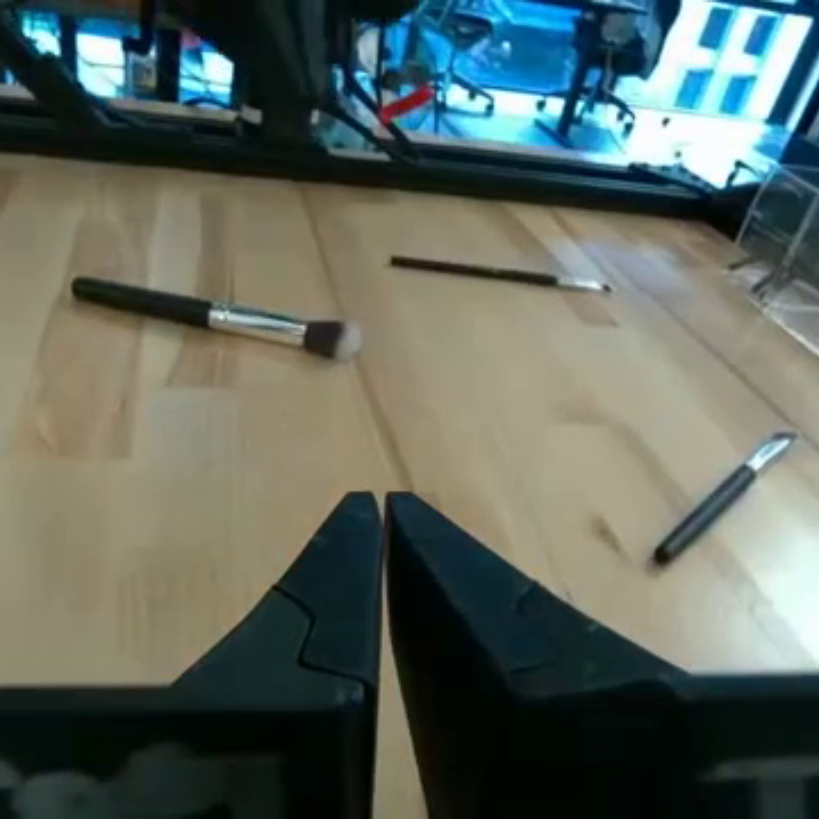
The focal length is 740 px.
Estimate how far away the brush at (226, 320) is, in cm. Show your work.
Real span ≈ 13.8 cm
Endpoints: (74, 295), (361, 344)
Apparent span = √((361 - 74)² + (344 - 295)²) = 291 px
Depth = focal length × real span / apparent span = 740 × 13.8 / 291 = 35.1 cm
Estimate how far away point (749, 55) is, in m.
4.351
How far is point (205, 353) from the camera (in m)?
0.332
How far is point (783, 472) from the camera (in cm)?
32.1
